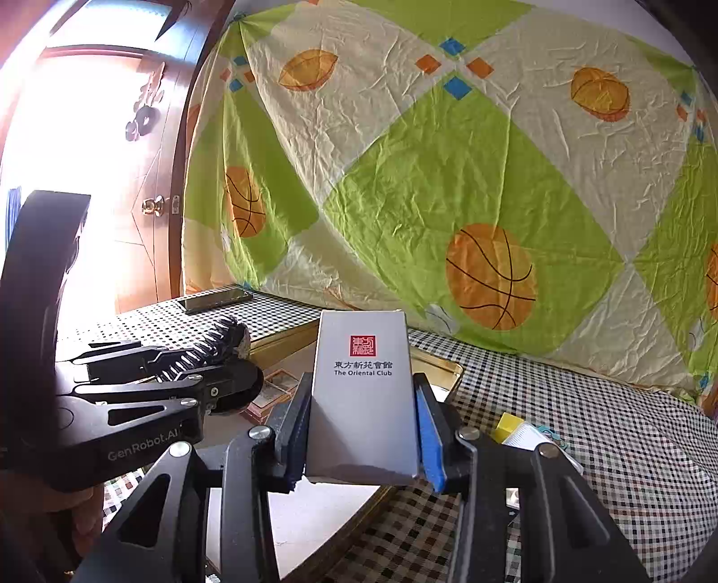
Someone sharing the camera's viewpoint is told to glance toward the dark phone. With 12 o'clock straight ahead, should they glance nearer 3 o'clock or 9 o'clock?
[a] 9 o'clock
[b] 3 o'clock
[a]
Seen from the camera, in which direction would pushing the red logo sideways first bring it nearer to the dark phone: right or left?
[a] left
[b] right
[a]
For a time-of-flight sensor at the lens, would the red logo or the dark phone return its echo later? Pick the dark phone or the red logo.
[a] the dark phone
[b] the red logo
[a]
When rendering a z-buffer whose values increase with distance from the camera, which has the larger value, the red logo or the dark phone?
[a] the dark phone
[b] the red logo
[a]
